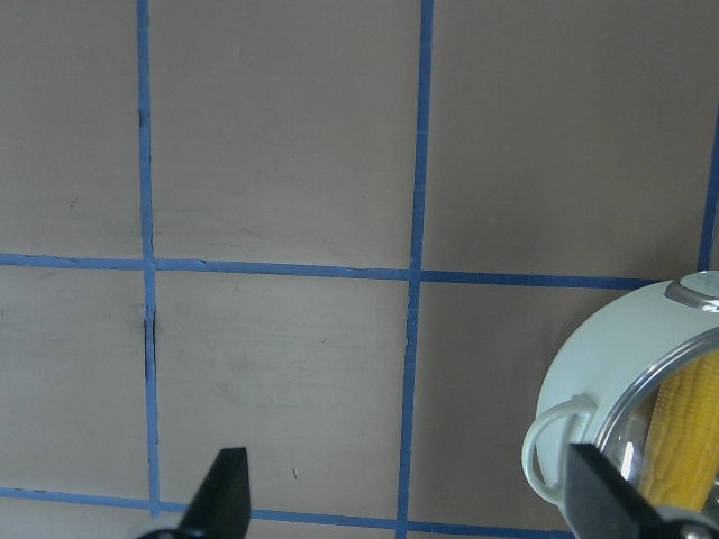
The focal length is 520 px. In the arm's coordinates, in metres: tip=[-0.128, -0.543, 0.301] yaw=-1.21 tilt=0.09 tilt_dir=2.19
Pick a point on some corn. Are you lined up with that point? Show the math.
Corn: at (677, 476)
Spot straight below the gripper: (405, 293)
Gap right in the image ≈ 0.193 m
Gap up in the image ≈ -0.117 m
Image right, in the arm's axes = (cos(yaw), sin(yaw)) = (cos(-1.21), sin(-1.21)) = (0.353, -0.936)
Image up, in the arm's axes = (-sin(yaw), cos(yaw)) = (0.936, 0.353)
Move = gap right · image right + gap up · image up = 0.193 · (0.353, -0.936) + (-0.117) · (0.936, 0.353) = (-0.041, -0.222) m
New position = tip + move = (-0.128, -0.543) + (-0.041, -0.222) = (-0.169, -0.765) m
Length of the move = √((-0.041)² + (-0.222)²) = 0.226 m
Lined up (within 0.02 m)? 0.226 ≥ 0.02, so no
